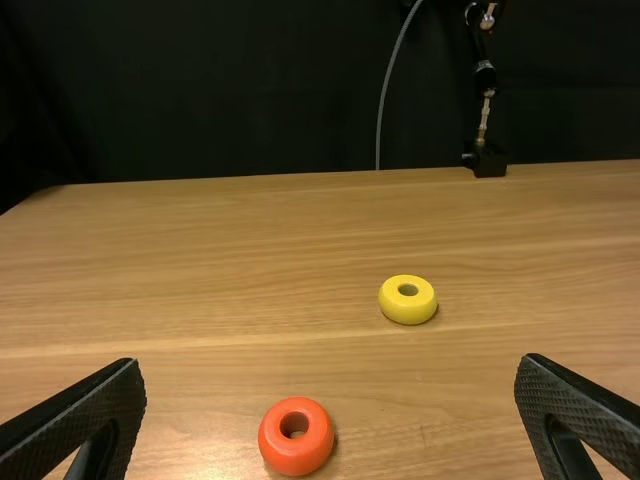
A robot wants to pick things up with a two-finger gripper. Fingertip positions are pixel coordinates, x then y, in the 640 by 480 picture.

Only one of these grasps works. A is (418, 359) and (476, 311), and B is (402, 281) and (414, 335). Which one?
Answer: B

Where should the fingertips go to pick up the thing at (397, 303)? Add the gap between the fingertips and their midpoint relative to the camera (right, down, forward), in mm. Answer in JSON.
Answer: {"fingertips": [[365, 300], [448, 311]], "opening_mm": 69, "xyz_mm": [70, 57, 328]}

